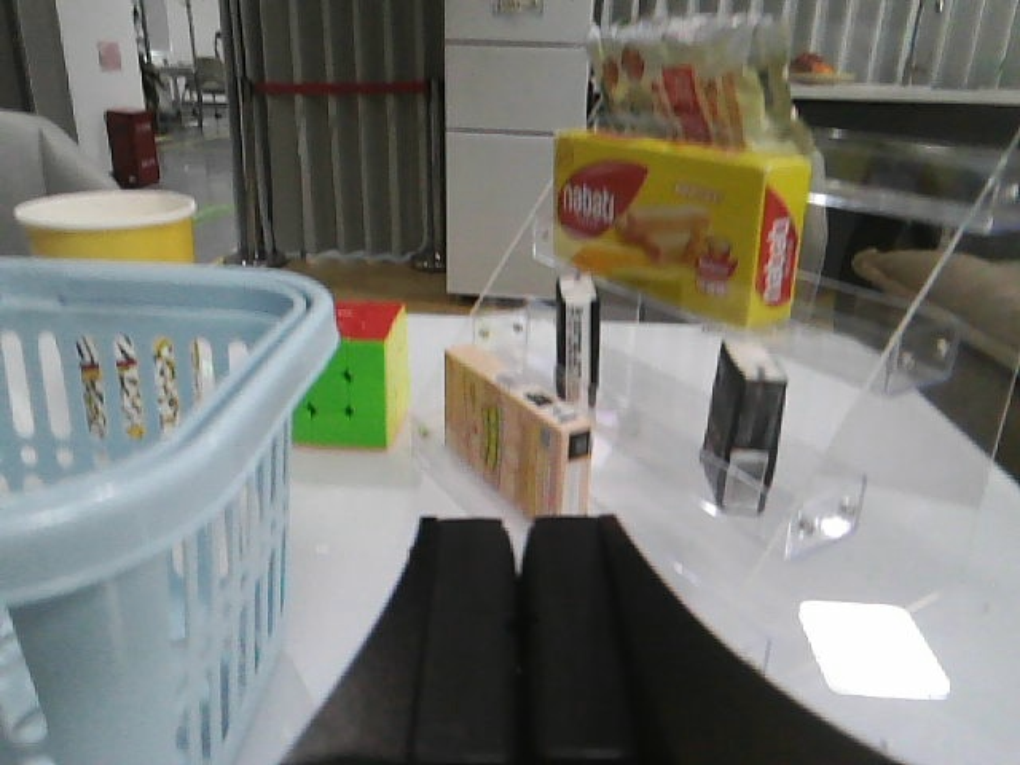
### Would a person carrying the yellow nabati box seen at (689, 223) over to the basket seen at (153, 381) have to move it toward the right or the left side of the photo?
left

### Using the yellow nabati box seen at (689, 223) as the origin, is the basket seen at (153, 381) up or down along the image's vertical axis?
down

